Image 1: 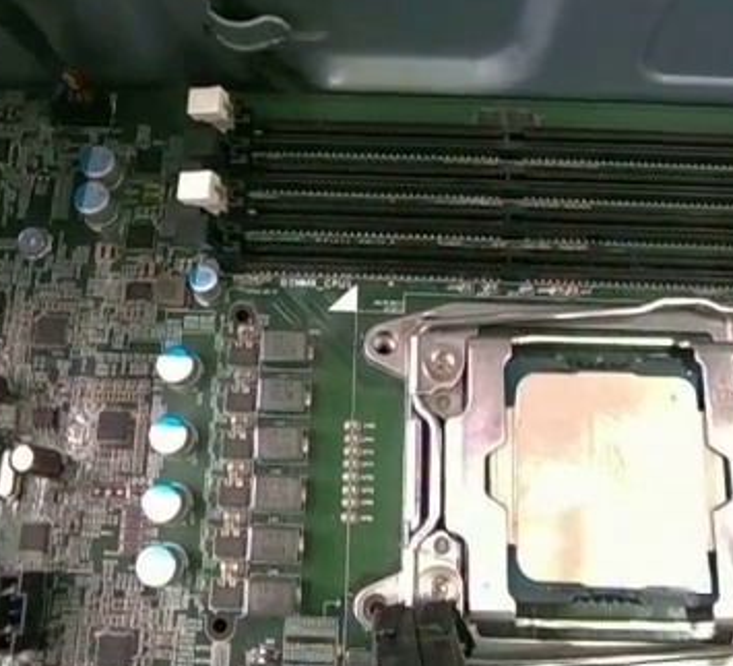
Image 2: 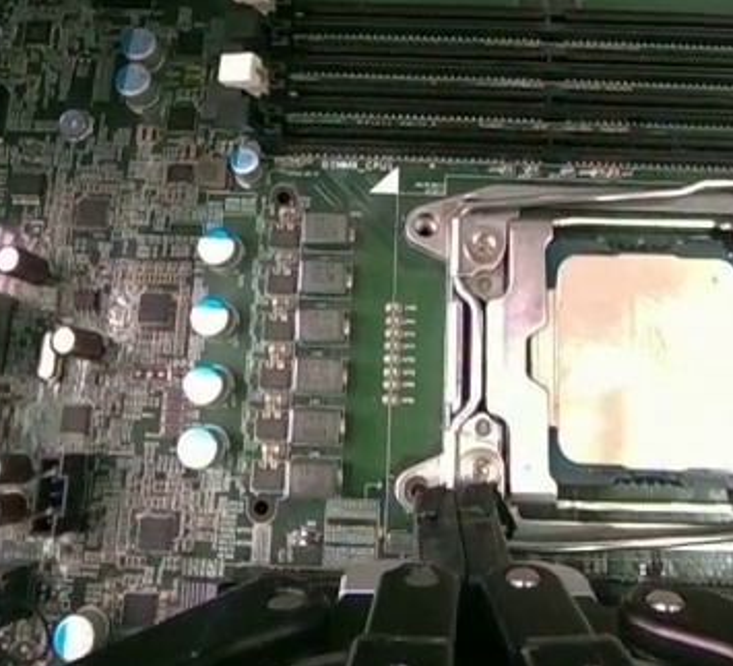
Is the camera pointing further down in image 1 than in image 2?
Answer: No
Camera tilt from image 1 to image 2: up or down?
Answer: Down
